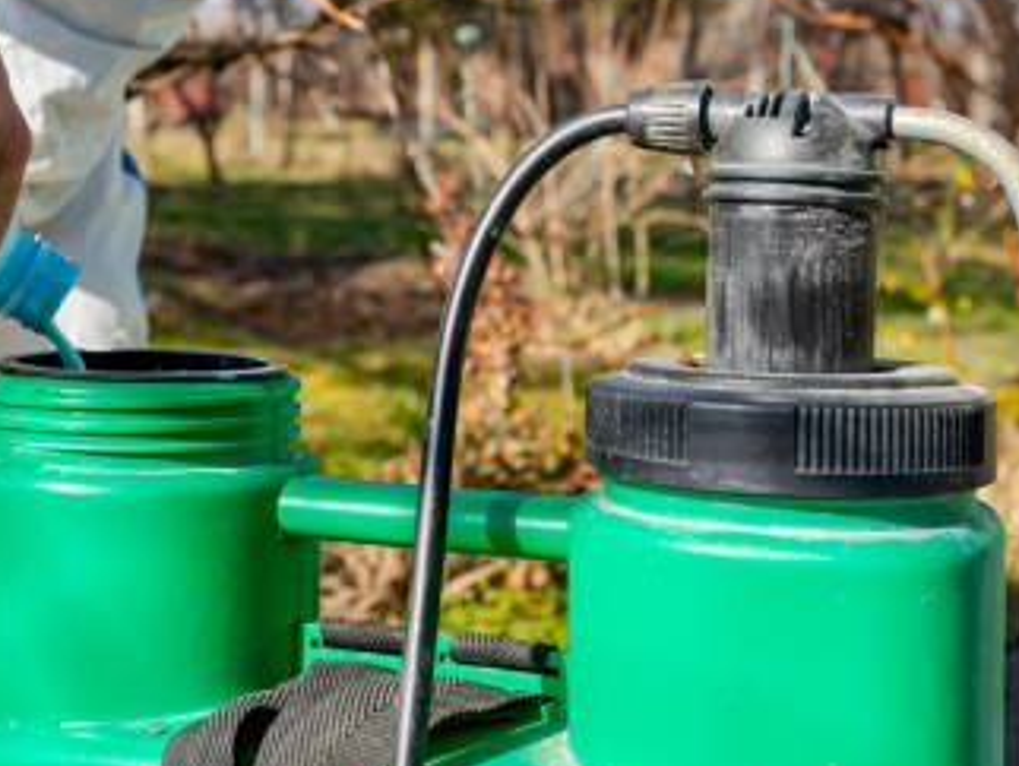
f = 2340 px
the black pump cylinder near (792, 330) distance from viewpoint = 0.857 m
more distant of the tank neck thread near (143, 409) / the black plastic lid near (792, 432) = The tank neck thread
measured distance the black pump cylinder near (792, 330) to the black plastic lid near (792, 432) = 0.055 m
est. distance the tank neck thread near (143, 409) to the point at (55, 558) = 0.070 m
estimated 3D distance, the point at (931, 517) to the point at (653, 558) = 0.099 m
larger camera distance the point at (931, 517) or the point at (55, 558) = The point at (55, 558)
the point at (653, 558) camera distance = 0.832 m
